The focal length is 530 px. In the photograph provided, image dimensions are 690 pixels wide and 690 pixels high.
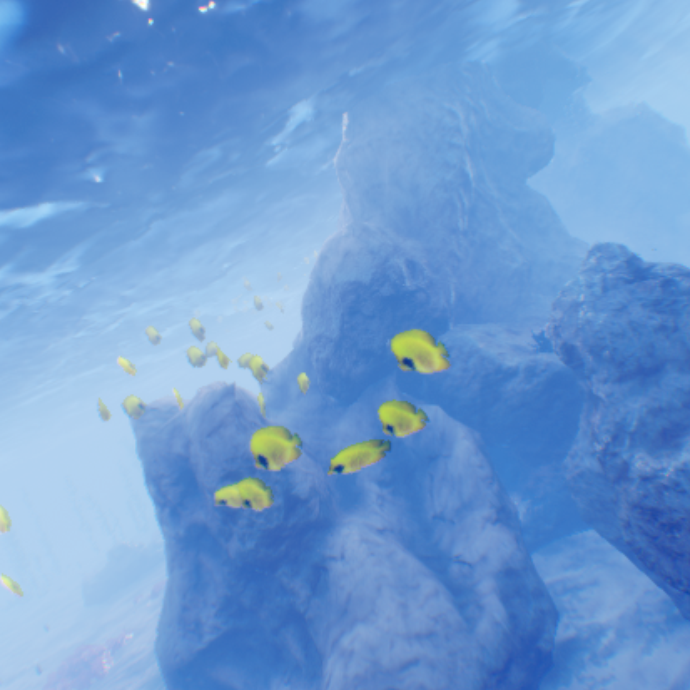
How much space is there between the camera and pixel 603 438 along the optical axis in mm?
9371

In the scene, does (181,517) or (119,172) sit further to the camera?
(119,172)

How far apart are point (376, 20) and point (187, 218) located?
990cm

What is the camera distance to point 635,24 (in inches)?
1000

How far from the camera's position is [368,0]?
469 inches

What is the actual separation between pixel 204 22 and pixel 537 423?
11761mm

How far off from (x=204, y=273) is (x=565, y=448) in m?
21.2

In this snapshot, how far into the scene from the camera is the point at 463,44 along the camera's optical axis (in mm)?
17114

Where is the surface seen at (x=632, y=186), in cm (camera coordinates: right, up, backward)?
(1567, 883, -2904)

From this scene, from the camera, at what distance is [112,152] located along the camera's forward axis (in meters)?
12.5

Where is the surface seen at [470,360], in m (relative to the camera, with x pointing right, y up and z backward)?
(3.10, -0.28, -13.58)

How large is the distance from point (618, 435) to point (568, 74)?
1961 centimetres

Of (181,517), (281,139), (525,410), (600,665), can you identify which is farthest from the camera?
(281,139)

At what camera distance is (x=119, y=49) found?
9.31 m

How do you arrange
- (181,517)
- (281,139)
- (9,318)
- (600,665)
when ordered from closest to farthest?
(600,665), (181,517), (281,139), (9,318)

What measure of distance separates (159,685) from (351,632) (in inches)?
354

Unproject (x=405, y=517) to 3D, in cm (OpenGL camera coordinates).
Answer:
(130, -368, -1232)

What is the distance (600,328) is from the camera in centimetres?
1009

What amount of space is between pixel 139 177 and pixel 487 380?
1085cm

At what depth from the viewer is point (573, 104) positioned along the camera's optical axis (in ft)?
89.0

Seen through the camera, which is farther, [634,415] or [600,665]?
[600,665]

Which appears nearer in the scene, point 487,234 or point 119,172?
point 119,172

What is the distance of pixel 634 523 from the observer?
839cm
